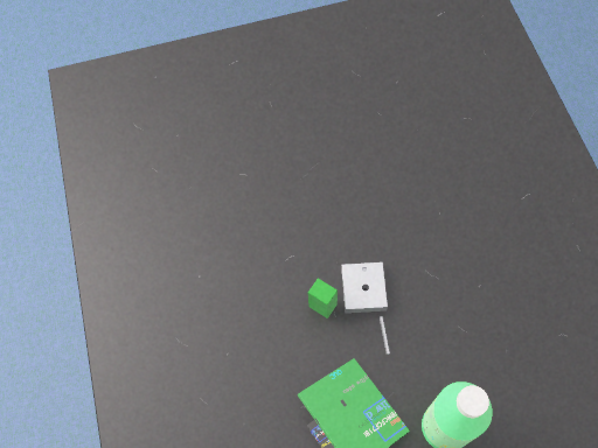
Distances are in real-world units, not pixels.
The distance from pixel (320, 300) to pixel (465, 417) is 233 millimetres.
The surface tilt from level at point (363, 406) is 20°.
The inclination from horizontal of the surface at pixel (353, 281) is 0°.
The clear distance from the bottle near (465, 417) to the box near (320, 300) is 169 millimetres.
